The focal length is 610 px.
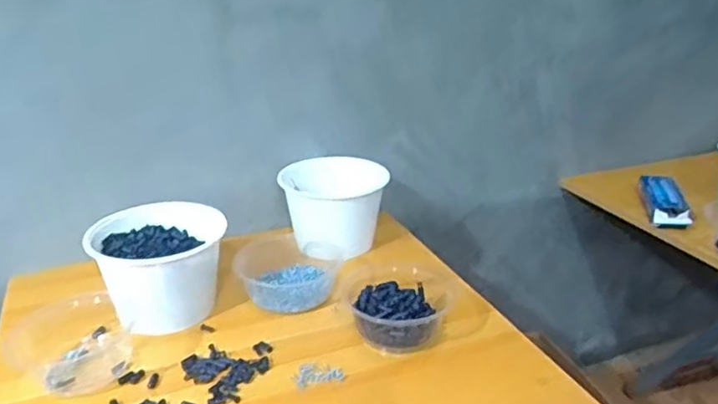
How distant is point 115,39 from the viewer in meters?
0.787

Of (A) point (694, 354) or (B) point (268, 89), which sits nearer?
(B) point (268, 89)

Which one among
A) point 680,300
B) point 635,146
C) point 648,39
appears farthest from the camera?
point 635,146

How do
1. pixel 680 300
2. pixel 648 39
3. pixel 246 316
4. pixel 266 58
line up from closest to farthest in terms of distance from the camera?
pixel 246 316
pixel 266 58
pixel 648 39
pixel 680 300

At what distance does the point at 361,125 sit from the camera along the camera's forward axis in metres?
0.938

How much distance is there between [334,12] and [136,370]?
52.8cm

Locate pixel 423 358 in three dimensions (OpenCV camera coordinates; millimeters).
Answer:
(70, 170, 665)

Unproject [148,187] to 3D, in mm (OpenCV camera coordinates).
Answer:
(-303, -20, 873)

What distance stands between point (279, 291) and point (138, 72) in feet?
1.151

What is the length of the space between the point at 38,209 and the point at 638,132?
41.76 inches

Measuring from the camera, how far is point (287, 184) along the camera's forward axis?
866 millimetres

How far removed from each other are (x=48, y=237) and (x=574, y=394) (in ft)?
2.350

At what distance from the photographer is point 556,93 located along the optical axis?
3.348ft

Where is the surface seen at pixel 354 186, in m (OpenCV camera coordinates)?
(-0.007, -0.021, 0.870)

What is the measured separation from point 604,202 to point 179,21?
0.692 m

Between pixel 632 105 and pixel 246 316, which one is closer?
pixel 246 316

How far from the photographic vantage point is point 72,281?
75.2cm

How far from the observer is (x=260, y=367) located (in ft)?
2.163

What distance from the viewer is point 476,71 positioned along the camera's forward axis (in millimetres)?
963

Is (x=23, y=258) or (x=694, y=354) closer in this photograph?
(x=23, y=258)

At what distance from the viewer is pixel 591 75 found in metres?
1.088

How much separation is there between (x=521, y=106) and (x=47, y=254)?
2.499 feet

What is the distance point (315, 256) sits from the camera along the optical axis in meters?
0.845
